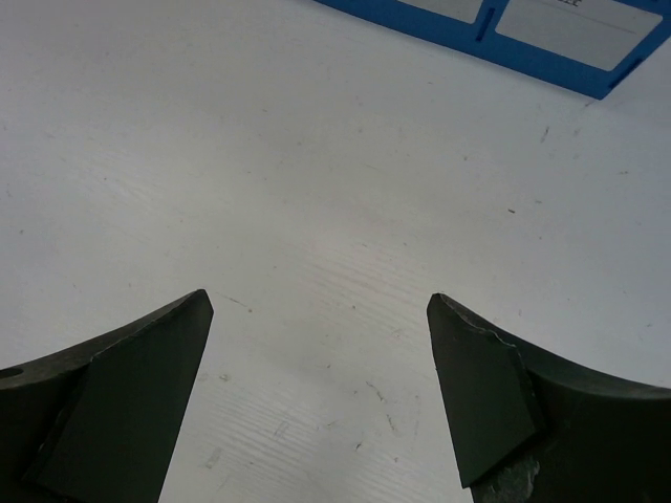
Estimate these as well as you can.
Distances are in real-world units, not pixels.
How long would a straight line from the spot at column 100, row 202 to the spot at column 29, row 44 be? -> about 15.9 cm
between the spot at column 29, row 44 and the spot at column 212, row 348 which is further from camera -> the spot at column 29, row 44
Camera distance of the spot at column 100, row 202? -> about 30.7 cm
Which is the more faraway one, the spot at column 251, row 444 or the spot at column 98, row 399? -> the spot at column 251, row 444
Work out how far the spot at column 276, row 327 is from the camera's viewpoint. -> about 28.4 cm
